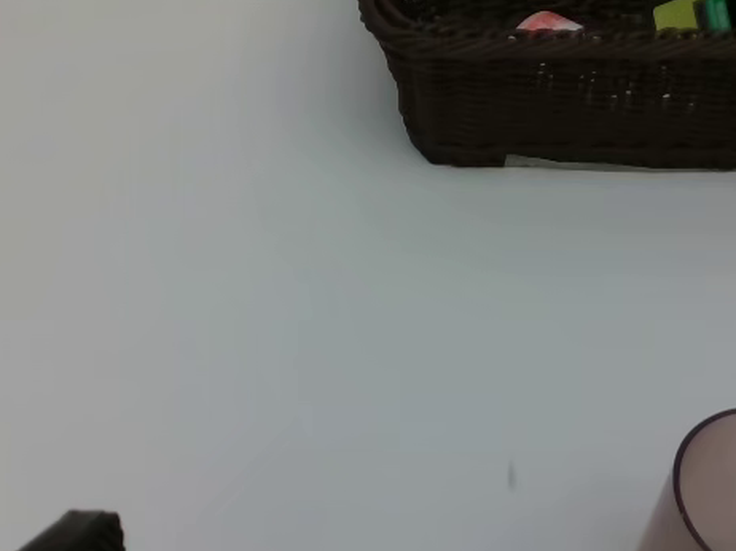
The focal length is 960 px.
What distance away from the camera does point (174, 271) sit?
1.603 feet

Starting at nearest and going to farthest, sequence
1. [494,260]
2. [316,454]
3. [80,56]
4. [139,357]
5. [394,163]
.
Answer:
[316,454]
[139,357]
[494,260]
[394,163]
[80,56]

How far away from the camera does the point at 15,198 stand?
1.705ft

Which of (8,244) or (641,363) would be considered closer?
(641,363)

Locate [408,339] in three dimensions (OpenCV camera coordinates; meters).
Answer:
(0.019, 0.031, 0.462)

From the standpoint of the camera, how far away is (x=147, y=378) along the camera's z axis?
445 millimetres

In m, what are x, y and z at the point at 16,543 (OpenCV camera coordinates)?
(-0.140, 0.107, 0.392)

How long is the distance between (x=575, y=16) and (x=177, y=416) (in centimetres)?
37.0

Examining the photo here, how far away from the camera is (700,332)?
1.533 feet

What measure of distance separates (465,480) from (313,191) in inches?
7.55

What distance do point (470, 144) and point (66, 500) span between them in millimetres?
274

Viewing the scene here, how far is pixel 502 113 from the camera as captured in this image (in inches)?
19.99

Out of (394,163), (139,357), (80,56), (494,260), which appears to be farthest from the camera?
(80,56)

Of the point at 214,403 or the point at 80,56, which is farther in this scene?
the point at 80,56

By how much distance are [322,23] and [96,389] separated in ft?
0.989

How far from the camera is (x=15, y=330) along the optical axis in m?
0.462

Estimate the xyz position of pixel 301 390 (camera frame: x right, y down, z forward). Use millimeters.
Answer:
(-30, 53, 442)

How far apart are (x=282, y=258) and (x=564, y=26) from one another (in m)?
0.224

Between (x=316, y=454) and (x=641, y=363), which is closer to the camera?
(x=316, y=454)

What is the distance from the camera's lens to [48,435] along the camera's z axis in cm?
42.5

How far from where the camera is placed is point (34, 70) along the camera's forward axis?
0.590 m

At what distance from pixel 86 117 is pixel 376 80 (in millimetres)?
171

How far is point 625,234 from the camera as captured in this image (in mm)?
511
